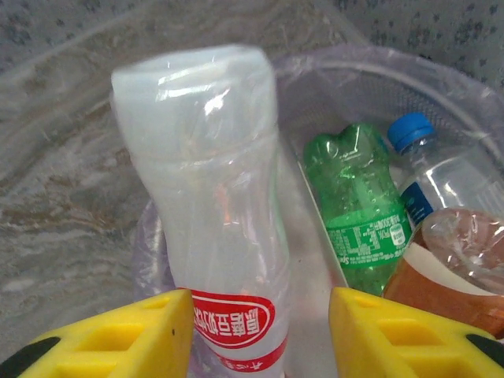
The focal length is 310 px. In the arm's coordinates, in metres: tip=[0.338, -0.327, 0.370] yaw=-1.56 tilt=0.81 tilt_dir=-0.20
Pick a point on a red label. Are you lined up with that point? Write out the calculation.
Red label: at (231, 318)
Going straight down, the gripper lands at: (243, 304)
Gap right in the picture ≈ -0.004 m
Gap up in the picture ≈ -0.006 m
Picture right, in the arm's axes = (cos(yaw), sin(yaw)) = (cos(-1.56), sin(-1.56)) = (0.011, -1.000)
Picture up, in the arm's axes = (-sin(yaw), cos(yaw)) = (1.000, 0.011)
Move = gap right · picture right + gap up · picture up = -0.004 · (0.011, -1.000) + (-0.006) · (1.000, 0.011) = (-0.006, 0.004) m
New position = tip + move = (0.338, -0.327) + (-0.006, 0.004) = (0.332, -0.323) m
Distance to move = √((-0.006)² + 0.004²) = 0.007 m
Lined up (within 0.02 m)? 0.007 < 0.02, so yes
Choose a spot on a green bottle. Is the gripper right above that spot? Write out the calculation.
Green bottle: at (358, 213)
Going straight down, the gripper lands at: (243, 304)
Gap right in the picture ≈ 0.095 m
Gap up in the picture ≈ 0.061 m
Picture right, in the arm's axes = (cos(yaw), sin(yaw)) = (cos(-1.56), sin(-1.56)) = (0.011, -1.000)
Picture up, in the arm's axes = (-sin(yaw), cos(yaw)) = (1.000, 0.011)
Move = gap right · picture right + gap up · picture up = 0.095 · (0.011, -1.000) + 0.061 · (1.000, 0.011) = (0.062, -0.094) m
New position = tip + move = (0.338, -0.327) + (0.062, -0.094) = (0.400, -0.421) m
Distance to move = √(0.062² + (-0.094)²) = 0.113 m
Lined up (within 0.02 m)? 0.113 ≥ 0.02, so no
